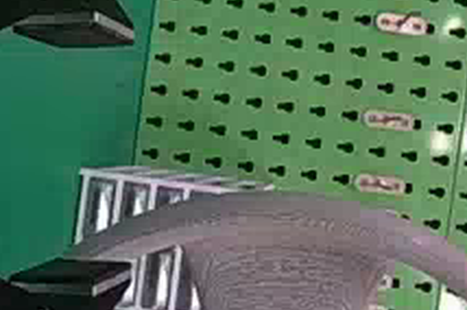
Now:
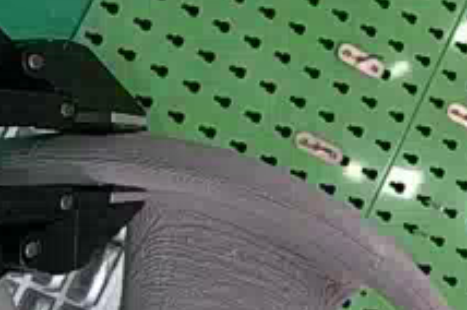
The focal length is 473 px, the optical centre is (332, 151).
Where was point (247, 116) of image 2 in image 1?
[313, 113]
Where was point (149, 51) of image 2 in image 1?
[208, 84]
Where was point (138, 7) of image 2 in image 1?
[186, 49]
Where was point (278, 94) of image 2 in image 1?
[334, 83]
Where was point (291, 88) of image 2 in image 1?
[344, 73]
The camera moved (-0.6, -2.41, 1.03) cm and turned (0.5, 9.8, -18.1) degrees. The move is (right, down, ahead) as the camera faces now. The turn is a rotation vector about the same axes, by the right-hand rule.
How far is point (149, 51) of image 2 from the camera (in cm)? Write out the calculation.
Same point in image 1: (208, 84)
Lens distortion: small
Corrected for the turn = (208, 84) rotated by (-0.5, -9.8, 18.1) degrees = (147, 34)
Parallax in y = 34 − 51 = -17 px
Pixels from centre = 34 − 151 = -117 px
Depth = (focal length × move down − pixels from centre × move ahead) / parallax = (473 × (-2.41) − (-117) × 1.03) / (-17) = (-1139.93 − (-120.51)) / (-17) = -1019.42 / (-17) = 60.0 cm
